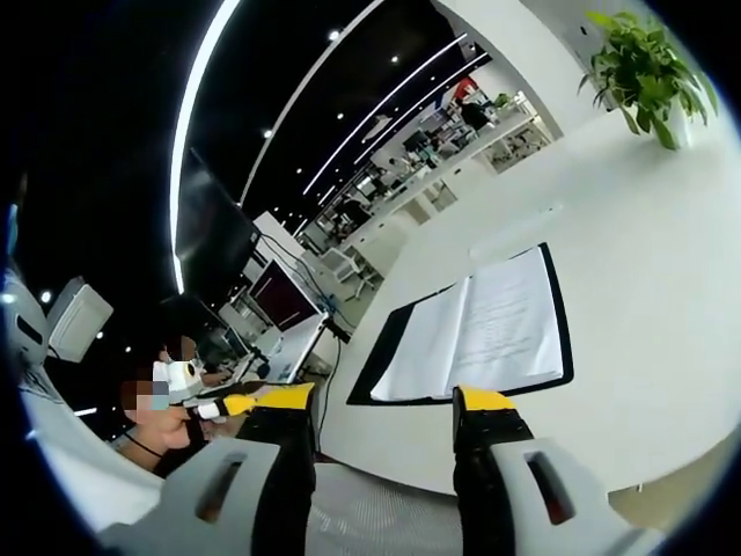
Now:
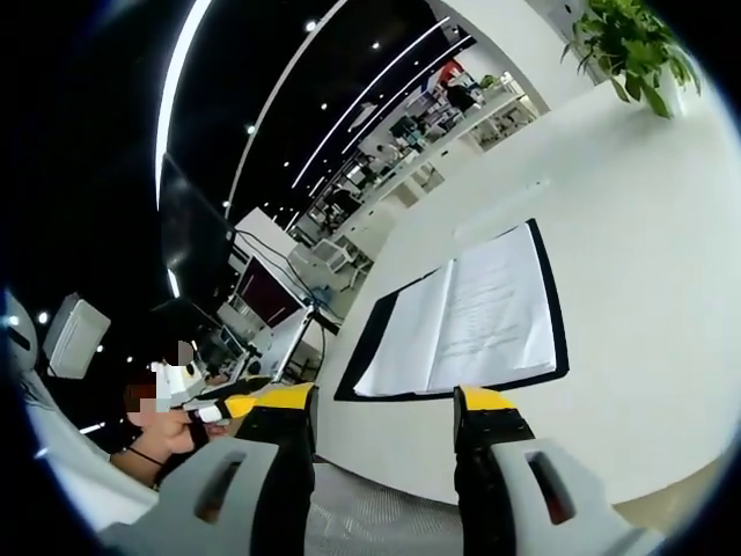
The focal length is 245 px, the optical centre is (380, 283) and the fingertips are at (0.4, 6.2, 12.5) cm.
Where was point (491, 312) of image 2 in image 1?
[506, 325]
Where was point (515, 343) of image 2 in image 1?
[528, 353]
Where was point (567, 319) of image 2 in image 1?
[573, 332]
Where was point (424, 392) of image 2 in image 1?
[441, 396]
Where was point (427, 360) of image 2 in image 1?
[444, 368]
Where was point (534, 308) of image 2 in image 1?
[545, 323]
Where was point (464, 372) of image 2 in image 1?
[481, 379]
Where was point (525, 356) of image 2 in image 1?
[536, 365]
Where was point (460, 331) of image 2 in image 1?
[476, 342]
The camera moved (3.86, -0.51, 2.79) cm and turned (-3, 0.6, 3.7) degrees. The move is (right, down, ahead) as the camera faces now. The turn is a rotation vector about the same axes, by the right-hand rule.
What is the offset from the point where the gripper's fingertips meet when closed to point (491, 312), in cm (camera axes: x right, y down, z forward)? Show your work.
Same point in image 1: (506, 325)
Lens distortion: too large to triangulate
Depth: about 33.0 cm
Right of the camera: about 16.1 cm
Down from the camera: about 4.2 cm
From the fingertips = (right, down, depth) - fingertips = (16.1, 4.2, 33.0) - (0.4, 6.2, 12.5) = (15.7, -2.0, 20.5) cm
Between the fingers? no
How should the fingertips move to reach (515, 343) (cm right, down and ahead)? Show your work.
Same point in image 1: (528, 353)
Lens distortion: too large to triangulate
Depth: about 25.9 cm
Right of the camera: about 16.4 cm
Down from the camera: about 7.3 cm
From the fingertips = (right, down, depth) - fingertips = (16.4, 7.3, 25.9) - (0.4, 6.2, 12.5) = (16.0, 1.1, 13.4) cm
Between the fingers? no
